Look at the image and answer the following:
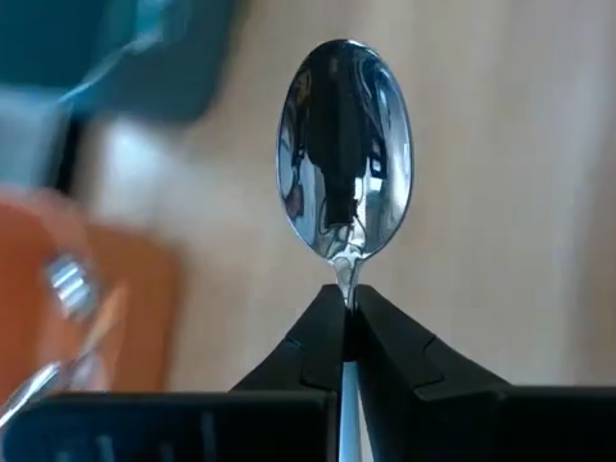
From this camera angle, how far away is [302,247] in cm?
21.0

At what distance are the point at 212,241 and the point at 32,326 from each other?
0.524ft

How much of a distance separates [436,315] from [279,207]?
96mm

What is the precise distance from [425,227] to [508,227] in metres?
0.034

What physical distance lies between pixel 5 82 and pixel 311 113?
0.249 meters

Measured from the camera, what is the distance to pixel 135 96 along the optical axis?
20.4 centimetres

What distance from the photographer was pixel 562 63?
0.166 m

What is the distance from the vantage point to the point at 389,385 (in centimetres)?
6.9

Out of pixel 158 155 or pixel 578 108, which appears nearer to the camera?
pixel 578 108

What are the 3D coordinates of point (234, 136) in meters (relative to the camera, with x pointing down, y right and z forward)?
(-0.054, -0.042, 0.241)

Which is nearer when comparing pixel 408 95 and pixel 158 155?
pixel 408 95

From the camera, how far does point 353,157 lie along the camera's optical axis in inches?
3.91

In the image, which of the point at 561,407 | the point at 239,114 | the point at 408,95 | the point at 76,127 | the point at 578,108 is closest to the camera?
the point at 561,407

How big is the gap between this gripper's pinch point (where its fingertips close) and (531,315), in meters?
0.093

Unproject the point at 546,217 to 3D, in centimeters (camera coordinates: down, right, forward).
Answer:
(-0.5, 9.3, 16.2)

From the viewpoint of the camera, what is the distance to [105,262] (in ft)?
0.644

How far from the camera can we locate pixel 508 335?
16.3 cm

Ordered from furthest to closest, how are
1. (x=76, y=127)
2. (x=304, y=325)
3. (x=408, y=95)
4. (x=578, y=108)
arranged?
(x=76, y=127)
(x=408, y=95)
(x=578, y=108)
(x=304, y=325)

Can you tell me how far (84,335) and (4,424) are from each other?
76 mm

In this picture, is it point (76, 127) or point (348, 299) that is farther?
point (76, 127)

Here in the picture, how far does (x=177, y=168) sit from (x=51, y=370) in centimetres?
16.3

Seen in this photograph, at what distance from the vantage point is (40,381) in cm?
27.2

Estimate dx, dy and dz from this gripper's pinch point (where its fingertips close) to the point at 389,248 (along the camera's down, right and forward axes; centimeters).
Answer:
(-1.2, 2.7, 8.1)

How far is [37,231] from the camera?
263mm

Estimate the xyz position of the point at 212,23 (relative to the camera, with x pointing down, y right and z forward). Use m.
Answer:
(-0.117, -0.054, 0.235)

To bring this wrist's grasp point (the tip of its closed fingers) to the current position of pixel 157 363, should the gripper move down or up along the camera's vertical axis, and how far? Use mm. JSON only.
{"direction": "down", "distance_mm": 54}

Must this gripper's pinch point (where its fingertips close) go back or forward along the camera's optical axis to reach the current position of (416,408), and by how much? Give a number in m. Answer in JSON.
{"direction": "back", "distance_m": 0.051}
